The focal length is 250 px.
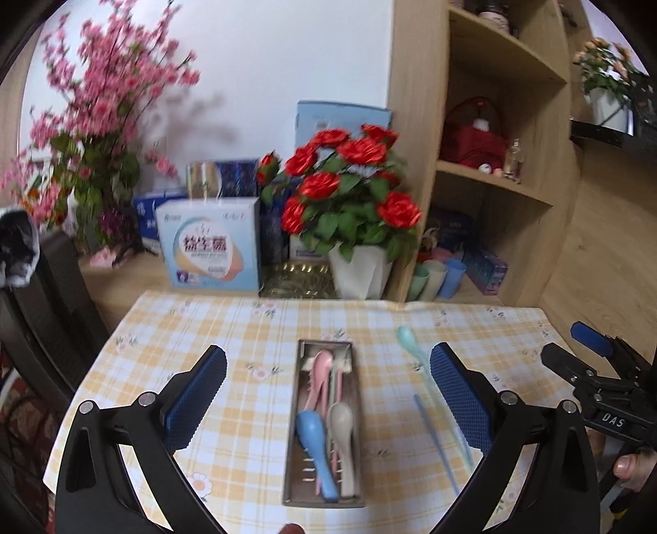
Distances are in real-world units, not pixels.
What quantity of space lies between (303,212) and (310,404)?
33.3cm

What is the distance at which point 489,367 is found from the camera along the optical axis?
433 mm

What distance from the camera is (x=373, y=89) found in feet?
2.11

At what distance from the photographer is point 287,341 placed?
482 mm

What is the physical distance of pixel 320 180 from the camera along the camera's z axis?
40.0 centimetres

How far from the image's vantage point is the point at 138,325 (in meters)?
0.45

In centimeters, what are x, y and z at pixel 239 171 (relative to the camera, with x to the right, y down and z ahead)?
(-23.3, -27.1, 60.7)

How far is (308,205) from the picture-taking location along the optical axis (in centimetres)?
46.4

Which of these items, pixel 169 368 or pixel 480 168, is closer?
pixel 169 368

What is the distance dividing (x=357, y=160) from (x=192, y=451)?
506 millimetres

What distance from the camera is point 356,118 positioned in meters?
0.62

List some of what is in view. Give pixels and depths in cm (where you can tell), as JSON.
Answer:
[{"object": "mint-green spoon", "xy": [410, 343], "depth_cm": 48.0}, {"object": "grey metal utensil tray", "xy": [357, 415], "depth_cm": 31.3}, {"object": "beige spoon", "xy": [342, 436], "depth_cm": 29.9}, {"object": "pink spoon", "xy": [320, 376], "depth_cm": 40.2}, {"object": "blue spoon", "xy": [316, 448], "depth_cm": 28.2}, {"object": "dark chair", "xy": [53, 296]}]

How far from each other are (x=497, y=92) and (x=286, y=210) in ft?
2.90

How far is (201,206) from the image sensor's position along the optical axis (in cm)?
54.1

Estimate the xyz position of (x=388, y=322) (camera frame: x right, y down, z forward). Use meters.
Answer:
(0.138, 0.111, 0.546)

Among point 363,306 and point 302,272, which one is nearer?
point 363,306

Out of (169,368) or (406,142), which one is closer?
(169,368)

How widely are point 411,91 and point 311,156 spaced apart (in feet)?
1.07
